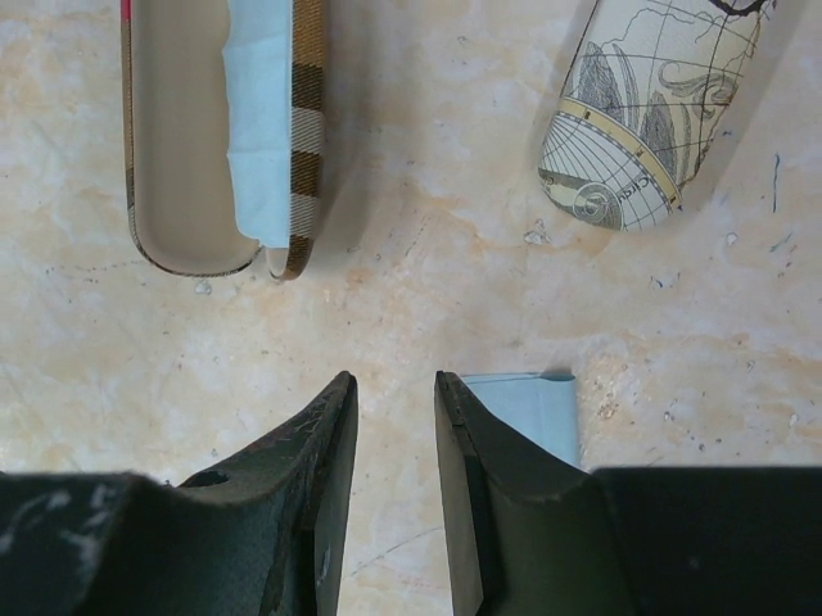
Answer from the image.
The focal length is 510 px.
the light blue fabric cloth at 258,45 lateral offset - 0.065 m left
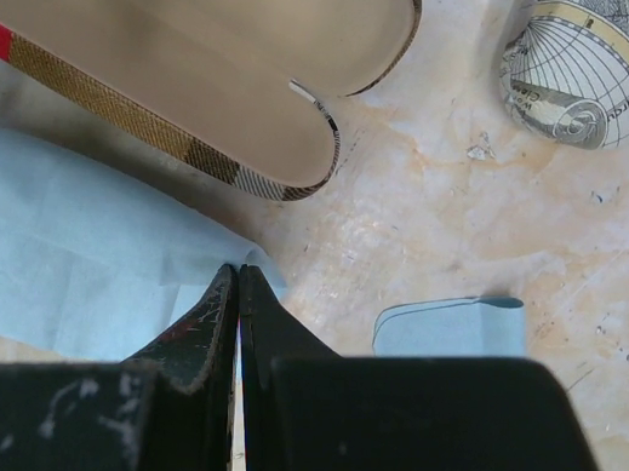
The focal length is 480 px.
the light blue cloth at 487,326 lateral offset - 0.106 m right
